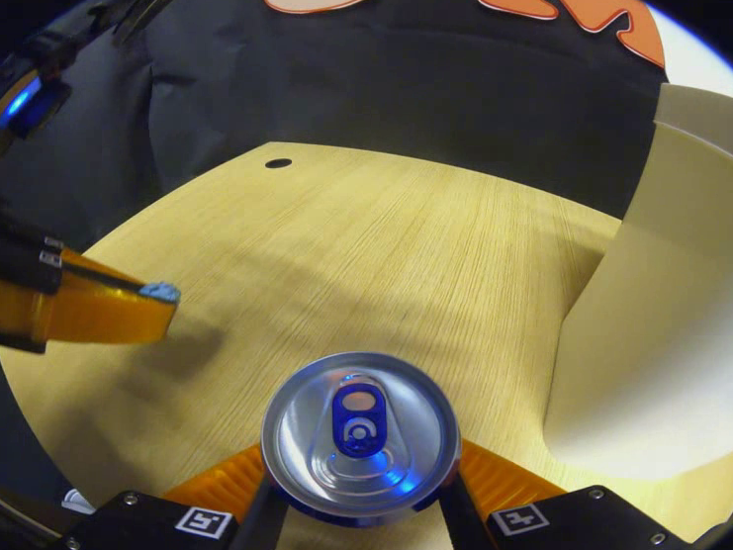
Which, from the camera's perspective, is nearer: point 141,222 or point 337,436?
point 337,436

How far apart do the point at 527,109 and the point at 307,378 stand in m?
0.523

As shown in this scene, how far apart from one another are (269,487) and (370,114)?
24.80 inches

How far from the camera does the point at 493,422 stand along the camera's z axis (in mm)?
196

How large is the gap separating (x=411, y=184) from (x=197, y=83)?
57.9 cm

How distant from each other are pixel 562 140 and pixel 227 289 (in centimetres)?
53.7

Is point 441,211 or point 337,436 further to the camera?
point 441,211

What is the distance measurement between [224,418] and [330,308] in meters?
0.143

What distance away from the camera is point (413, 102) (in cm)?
47.9

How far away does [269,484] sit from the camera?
3.37 inches

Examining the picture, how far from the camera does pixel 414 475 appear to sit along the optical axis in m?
0.083

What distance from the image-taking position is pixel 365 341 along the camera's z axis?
0.837ft

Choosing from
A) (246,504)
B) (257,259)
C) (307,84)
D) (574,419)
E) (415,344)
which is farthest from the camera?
(307,84)

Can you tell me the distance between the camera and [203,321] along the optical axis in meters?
0.267

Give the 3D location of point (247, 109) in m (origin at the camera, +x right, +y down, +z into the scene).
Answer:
(-0.267, -0.444, 0.607)

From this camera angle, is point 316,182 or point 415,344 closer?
point 415,344

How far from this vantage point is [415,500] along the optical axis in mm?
77

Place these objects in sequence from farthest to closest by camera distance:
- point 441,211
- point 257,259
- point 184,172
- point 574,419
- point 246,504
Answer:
point 184,172, point 441,211, point 257,259, point 574,419, point 246,504

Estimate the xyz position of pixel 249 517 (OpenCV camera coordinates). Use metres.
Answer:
(-0.035, 0.081, 0.063)

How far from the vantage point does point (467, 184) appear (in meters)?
0.489

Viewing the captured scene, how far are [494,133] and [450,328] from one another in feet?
1.313

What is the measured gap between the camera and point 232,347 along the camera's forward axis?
0.810ft

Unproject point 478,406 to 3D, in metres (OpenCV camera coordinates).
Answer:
(0.085, 0.109, 0.208)
